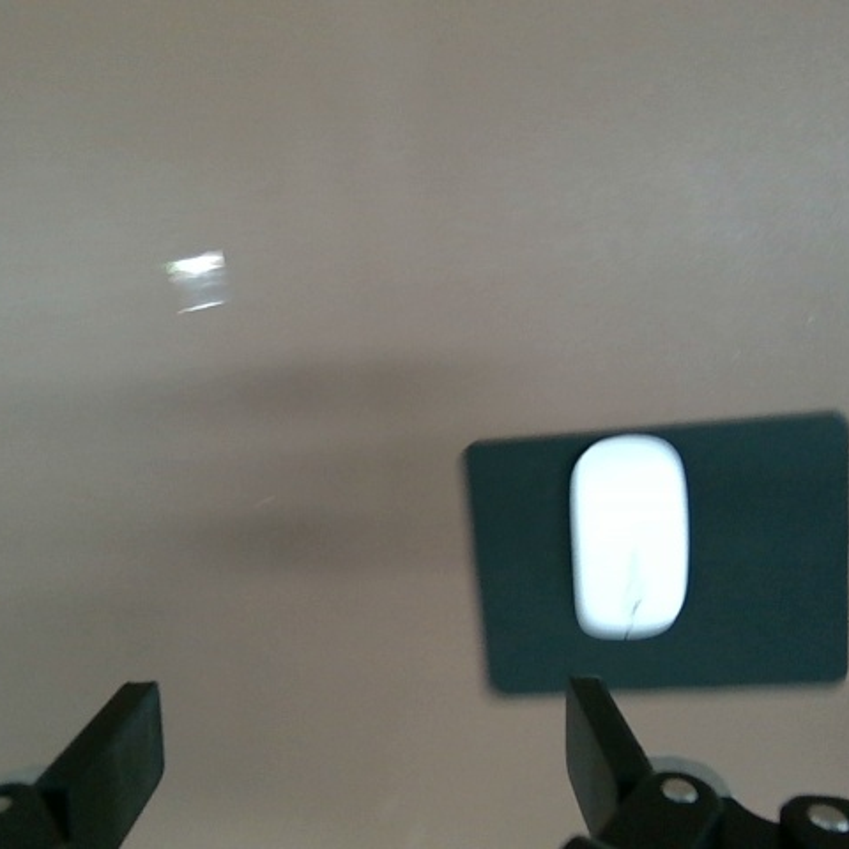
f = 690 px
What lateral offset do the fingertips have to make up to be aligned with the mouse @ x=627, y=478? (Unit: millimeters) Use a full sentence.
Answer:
The side-to-side move that centers the gripper on the mouse @ x=627, y=478 is 128 mm to the right.
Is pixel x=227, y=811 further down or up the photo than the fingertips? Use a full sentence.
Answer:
Pixel x=227, y=811 is further down in the photo.
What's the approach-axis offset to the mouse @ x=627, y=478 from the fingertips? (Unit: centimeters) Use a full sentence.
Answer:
The along-axis distance from the fingertips to the mouse @ x=627, y=478 works out to 21.3 cm.
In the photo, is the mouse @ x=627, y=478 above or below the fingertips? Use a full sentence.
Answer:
In the photo, the mouse @ x=627, y=478 is above the fingertips.
